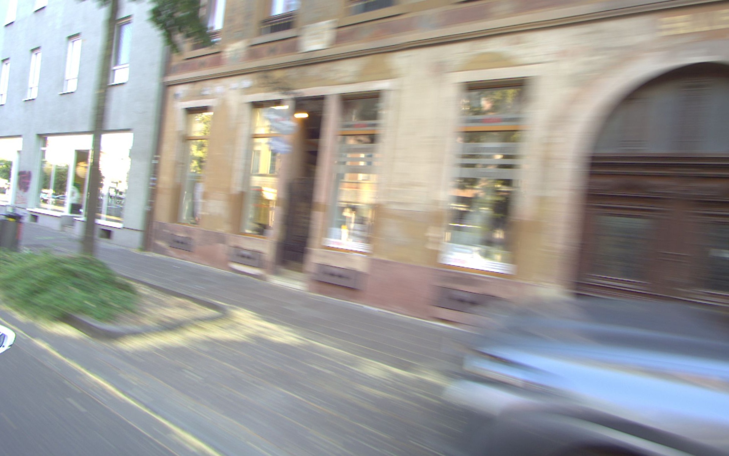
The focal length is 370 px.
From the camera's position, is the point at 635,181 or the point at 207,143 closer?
the point at 635,181

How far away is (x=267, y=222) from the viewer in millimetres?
8513

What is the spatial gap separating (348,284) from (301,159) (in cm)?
319

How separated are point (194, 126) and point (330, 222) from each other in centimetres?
540

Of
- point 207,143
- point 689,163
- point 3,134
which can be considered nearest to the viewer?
point 689,163

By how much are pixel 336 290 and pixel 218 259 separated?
11.2 ft

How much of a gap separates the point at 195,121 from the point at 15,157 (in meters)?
11.2

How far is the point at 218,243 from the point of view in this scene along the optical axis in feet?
28.9

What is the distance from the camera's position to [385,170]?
6682mm

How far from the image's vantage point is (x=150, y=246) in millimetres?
10279

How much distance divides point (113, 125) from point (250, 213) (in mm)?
6030

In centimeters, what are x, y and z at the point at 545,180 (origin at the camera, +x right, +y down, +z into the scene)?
(258, -80, 541)

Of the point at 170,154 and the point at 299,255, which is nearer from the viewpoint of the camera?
the point at 299,255

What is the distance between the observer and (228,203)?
8.75 metres

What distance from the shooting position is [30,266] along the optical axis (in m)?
5.43

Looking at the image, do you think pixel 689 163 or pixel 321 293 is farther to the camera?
pixel 321 293

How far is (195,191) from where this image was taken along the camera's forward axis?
34.2ft

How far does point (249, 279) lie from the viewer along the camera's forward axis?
8104mm

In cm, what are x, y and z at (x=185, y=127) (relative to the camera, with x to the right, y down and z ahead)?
(-477, -282, 992)

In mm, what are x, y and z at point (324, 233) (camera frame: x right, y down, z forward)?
(-817, -88, 7433)

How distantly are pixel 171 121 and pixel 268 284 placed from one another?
18.3ft

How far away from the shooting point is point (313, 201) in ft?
31.0

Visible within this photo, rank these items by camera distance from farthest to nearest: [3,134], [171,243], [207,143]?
1. [3,134]
2. [207,143]
3. [171,243]
